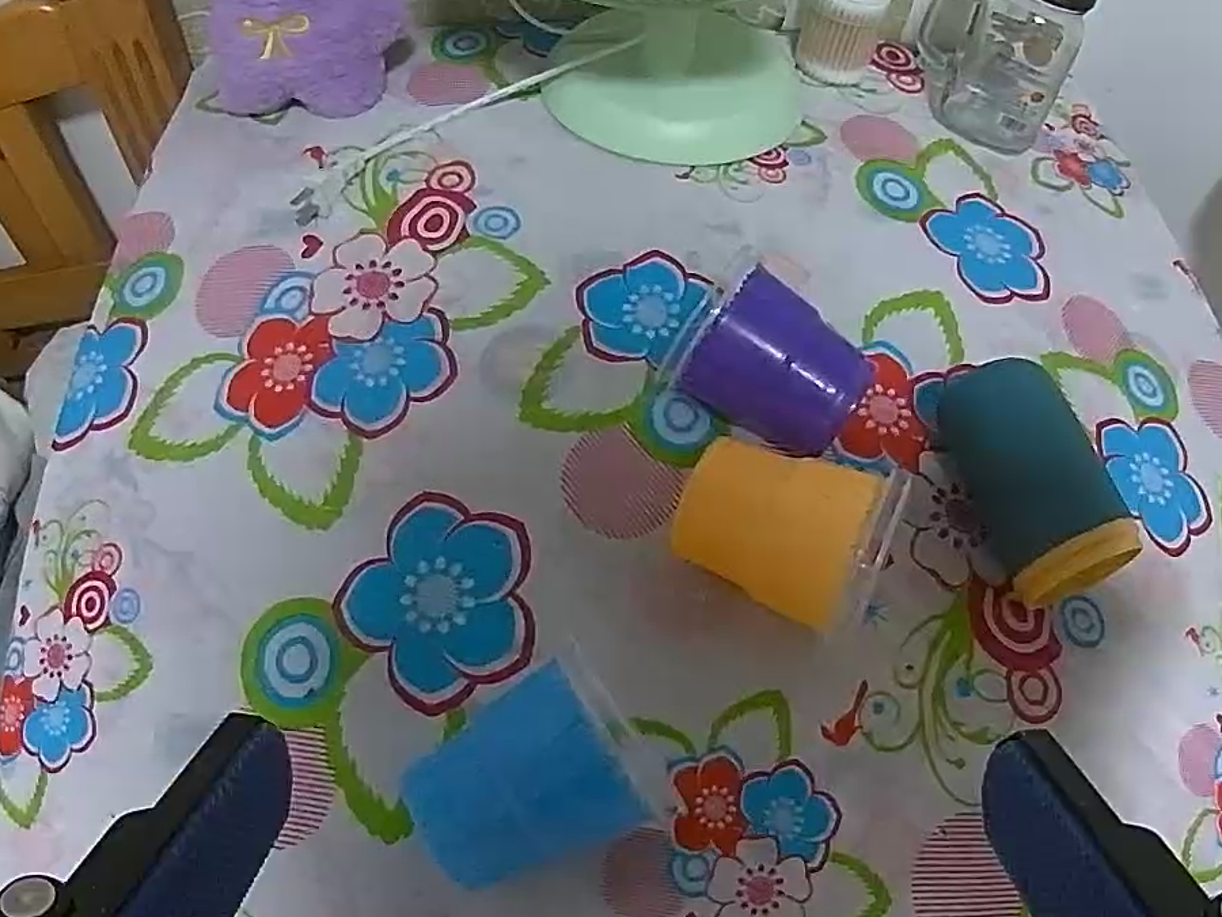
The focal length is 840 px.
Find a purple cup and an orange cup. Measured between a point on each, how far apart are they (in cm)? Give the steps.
Purple cup: at (765, 355), depth ≈ 34.5 cm
Orange cup: at (781, 531), depth ≈ 30.4 cm
Difference across the image ≈ 7.2 cm
Depth difference = 34.5 - 30.4 = 4.1 cm
Total distance = √(difference across the image² + depth difference²) = √(7.2² + 4.1²) = 8.3 cm
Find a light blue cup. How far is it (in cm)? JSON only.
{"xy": [520, 780], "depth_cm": 25.4}
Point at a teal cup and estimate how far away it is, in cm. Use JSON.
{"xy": [1025, 488], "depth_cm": 33.4}
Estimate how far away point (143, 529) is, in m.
0.347
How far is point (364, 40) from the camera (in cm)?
45.2
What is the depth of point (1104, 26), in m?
0.562
